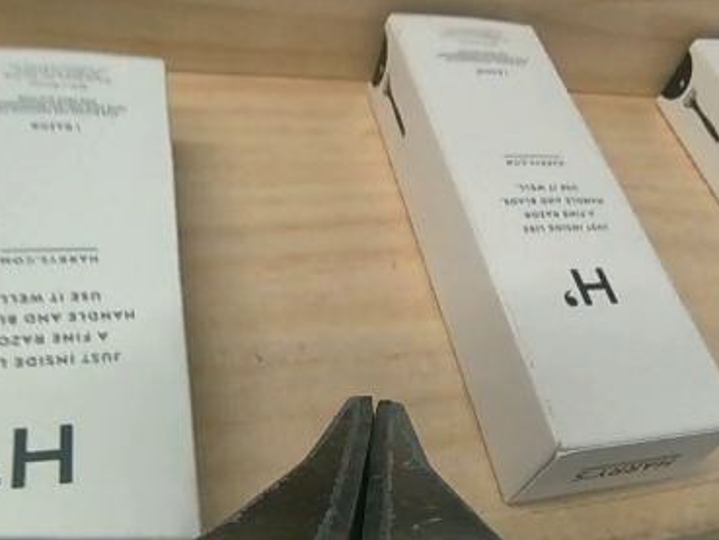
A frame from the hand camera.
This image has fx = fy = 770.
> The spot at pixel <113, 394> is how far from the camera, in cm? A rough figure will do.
~16 cm
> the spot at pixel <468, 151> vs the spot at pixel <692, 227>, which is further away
the spot at pixel <692, 227>
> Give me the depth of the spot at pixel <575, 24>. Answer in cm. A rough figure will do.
~29 cm
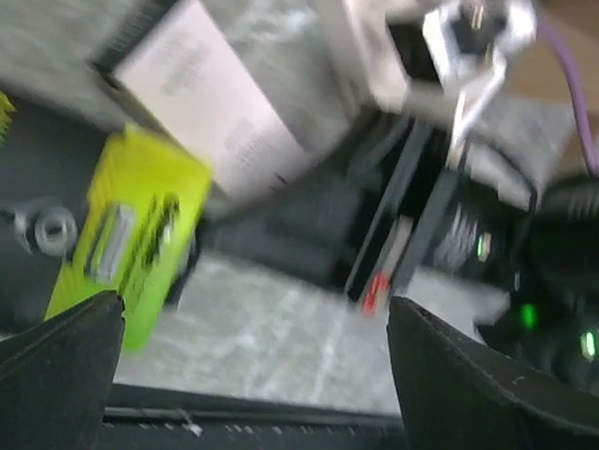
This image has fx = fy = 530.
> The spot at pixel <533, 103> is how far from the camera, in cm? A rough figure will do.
~59 cm
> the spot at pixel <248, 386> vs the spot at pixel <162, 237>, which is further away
the spot at pixel <248, 386>
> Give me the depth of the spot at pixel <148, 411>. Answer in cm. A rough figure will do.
~37 cm
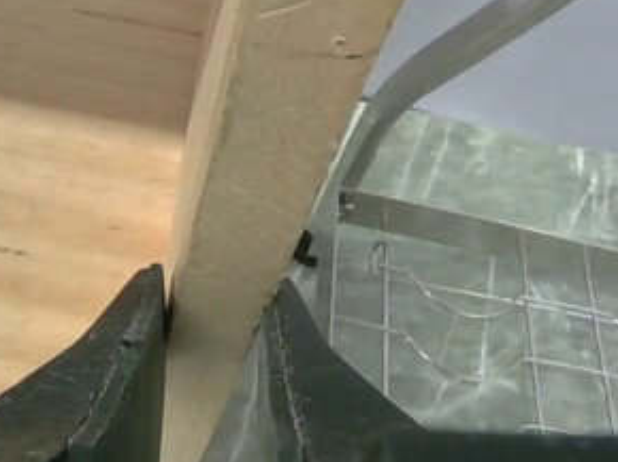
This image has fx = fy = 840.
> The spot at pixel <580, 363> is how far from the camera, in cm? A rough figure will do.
~51 cm
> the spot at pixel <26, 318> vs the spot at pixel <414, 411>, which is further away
the spot at pixel <414, 411>
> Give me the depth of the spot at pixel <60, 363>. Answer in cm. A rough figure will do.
~10 cm
